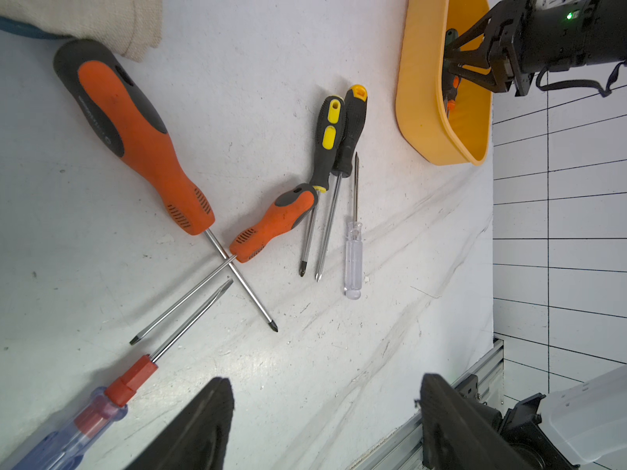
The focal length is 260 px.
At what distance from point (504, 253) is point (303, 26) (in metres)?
0.66

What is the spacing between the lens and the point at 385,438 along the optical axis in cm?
32.7

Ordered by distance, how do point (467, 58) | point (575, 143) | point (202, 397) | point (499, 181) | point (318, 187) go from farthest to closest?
point (499, 181)
point (575, 143)
point (467, 58)
point (318, 187)
point (202, 397)

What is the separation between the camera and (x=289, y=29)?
23.0 centimetres

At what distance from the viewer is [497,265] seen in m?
0.65

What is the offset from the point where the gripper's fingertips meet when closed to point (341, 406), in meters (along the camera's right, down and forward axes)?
(0.028, 0.117, 0.179)

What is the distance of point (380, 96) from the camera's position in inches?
12.61

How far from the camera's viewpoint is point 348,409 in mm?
282

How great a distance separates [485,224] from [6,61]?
2.325ft

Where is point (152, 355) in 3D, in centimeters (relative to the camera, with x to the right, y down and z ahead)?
(-9.3, 6.5, 15.3)

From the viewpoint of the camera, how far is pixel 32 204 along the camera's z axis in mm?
129

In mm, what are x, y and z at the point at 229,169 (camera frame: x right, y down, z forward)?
(-61, -45, 194)

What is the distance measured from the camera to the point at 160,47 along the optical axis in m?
0.17

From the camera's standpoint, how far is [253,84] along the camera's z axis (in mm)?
207

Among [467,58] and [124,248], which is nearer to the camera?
[124,248]

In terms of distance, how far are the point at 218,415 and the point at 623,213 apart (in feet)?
2.47

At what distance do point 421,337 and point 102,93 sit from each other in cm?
42.7

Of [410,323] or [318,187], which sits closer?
[318,187]

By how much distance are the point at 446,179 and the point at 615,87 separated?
406 mm

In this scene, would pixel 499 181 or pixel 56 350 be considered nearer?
pixel 56 350

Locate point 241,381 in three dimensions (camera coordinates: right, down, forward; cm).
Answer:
(-5.5, 10.5, 20.1)

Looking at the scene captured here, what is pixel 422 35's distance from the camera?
0.32 metres

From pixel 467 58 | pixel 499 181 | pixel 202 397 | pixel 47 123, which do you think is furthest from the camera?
pixel 499 181

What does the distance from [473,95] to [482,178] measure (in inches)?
8.37

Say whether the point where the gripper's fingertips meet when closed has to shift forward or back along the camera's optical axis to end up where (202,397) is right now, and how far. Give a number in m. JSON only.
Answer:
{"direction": "back", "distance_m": 0.023}

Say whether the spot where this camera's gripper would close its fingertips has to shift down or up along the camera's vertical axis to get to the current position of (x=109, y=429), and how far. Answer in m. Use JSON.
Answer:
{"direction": "down", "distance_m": 0.044}

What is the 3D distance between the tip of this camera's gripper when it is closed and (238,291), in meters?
0.12
